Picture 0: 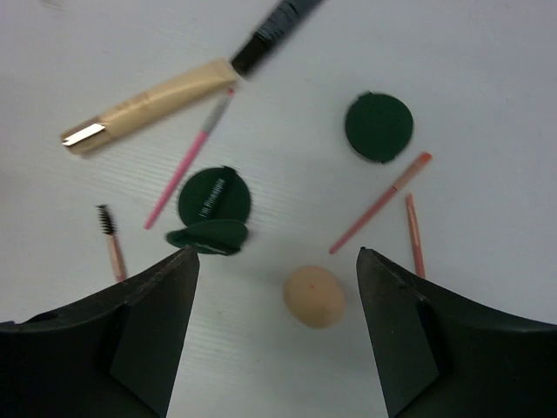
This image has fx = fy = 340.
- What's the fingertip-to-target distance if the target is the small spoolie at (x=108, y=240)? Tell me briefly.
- It's 5.9 inches.
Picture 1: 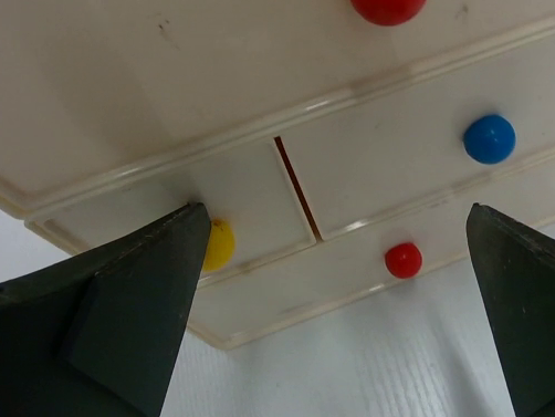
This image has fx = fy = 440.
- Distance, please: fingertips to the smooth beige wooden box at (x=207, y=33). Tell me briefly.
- Around 3.0 inches to the smooth beige wooden box at (x=207, y=33).
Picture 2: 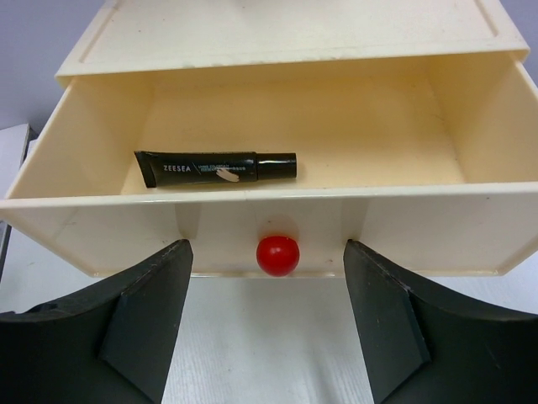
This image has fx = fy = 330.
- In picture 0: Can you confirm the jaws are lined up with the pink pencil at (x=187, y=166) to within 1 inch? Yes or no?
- No
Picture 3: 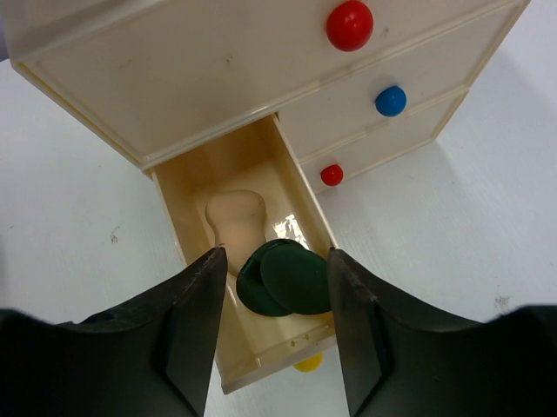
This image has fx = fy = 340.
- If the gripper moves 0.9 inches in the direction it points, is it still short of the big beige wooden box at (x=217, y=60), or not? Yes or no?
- Yes
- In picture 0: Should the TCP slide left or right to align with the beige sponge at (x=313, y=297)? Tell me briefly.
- right
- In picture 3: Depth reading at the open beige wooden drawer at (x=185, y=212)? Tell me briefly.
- Estimated at 8.0 inches.
